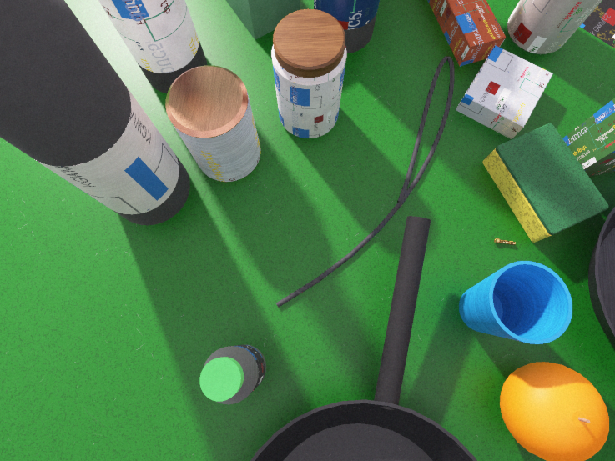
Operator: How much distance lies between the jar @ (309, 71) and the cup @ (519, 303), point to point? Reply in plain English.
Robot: The Euclidean distance from the jar @ (309, 71) to the cup @ (519, 303) measures 29.3 centimetres.
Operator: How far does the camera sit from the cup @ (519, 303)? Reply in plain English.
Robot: From the viewpoint of this photo, the cup @ (519, 303) is 38.0 centimetres away.
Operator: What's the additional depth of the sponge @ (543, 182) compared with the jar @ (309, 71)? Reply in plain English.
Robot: The depth gap between the jar @ (309, 71) and the farther sponge @ (543, 182) is 6.1 centimetres.
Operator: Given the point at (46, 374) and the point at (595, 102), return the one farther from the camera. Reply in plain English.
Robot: Comparing how far the point at (46, 374) and the point at (595, 102) are from the camera, the farther is the point at (595, 102).
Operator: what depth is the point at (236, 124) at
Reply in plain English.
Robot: Judging by eye, the point at (236, 124) is 34.7 centimetres from the camera.
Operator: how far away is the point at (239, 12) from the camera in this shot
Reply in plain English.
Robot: The scene depth at the point at (239, 12) is 48.9 centimetres.
